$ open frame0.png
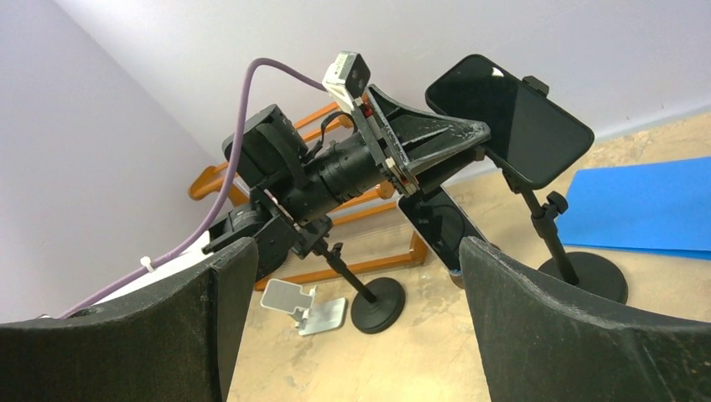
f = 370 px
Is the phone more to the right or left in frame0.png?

right

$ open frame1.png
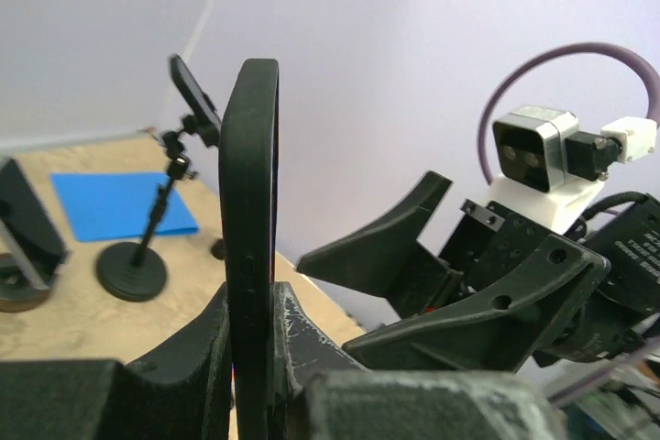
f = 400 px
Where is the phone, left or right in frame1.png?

left

